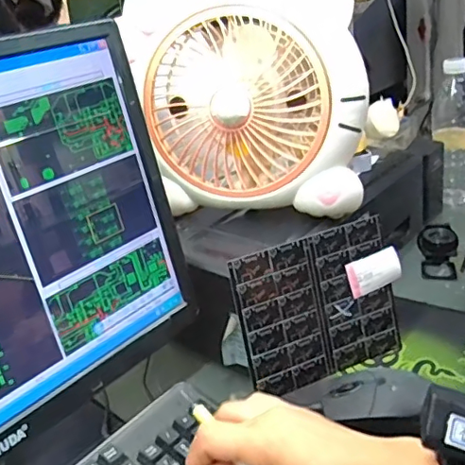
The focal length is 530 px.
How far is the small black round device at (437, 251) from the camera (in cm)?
69.5
